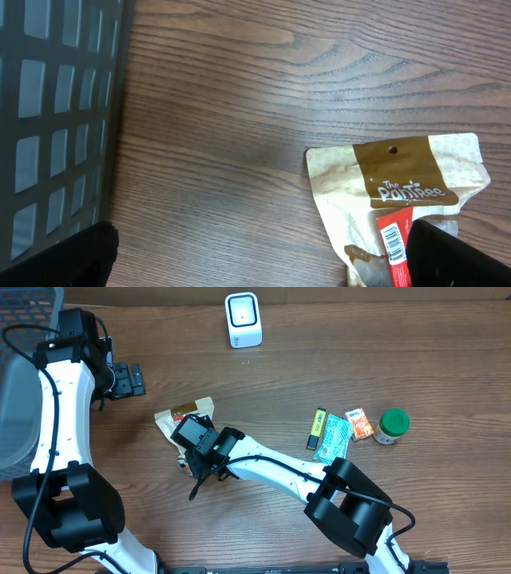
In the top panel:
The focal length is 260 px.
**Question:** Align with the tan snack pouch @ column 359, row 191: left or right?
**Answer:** right

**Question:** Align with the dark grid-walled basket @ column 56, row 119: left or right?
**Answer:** left

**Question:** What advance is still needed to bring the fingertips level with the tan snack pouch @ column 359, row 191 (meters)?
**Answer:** 0.114 m from the fingertips.

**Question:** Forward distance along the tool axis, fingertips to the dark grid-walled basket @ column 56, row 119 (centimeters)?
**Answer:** 6.2 cm in the pointing direction.

